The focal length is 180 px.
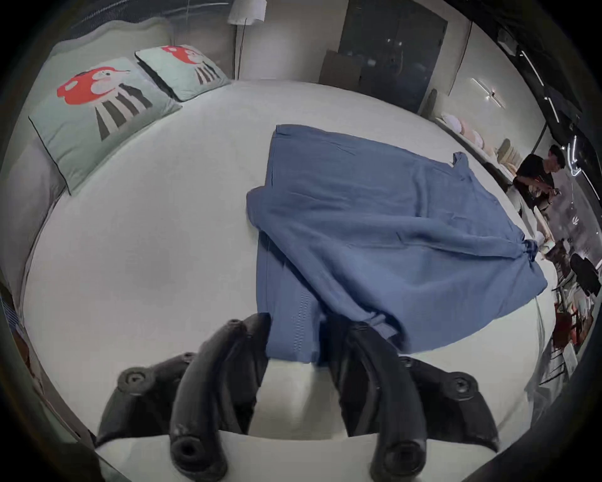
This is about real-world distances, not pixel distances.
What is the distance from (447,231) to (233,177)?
279 millimetres

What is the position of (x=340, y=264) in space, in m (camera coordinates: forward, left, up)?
(0.149, -0.033, -0.020)

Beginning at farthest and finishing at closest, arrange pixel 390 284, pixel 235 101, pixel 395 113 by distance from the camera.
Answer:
pixel 395 113 → pixel 235 101 → pixel 390 284

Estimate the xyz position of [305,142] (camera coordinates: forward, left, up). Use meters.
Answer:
(0.248, -0.006, 0.152)

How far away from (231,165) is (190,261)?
0.133 metres

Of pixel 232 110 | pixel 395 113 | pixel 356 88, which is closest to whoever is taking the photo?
pixel 232 110

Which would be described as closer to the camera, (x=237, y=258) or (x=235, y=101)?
(x=237, y=258)

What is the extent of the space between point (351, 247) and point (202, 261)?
0.438 ft

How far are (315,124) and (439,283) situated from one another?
1.138ft

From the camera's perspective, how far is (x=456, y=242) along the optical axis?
0.602 ft

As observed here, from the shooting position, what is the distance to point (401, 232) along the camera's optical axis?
0.599ft

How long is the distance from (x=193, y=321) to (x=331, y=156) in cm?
25.0

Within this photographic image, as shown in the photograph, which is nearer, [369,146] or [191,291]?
[191,291]

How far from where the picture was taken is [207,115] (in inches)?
12.54

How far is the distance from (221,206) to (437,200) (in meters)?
0.306

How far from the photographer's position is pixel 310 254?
0.500ft

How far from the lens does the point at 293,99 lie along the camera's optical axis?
45.2cm

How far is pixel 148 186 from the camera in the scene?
167mm

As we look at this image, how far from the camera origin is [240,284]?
0.124 metres

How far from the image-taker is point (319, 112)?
1.246ft

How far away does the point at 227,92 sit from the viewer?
0.503 m

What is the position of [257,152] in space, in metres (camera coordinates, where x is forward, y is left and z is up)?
(0.223, 0.061, 0.123)

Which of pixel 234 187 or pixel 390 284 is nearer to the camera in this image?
pixel 390 284
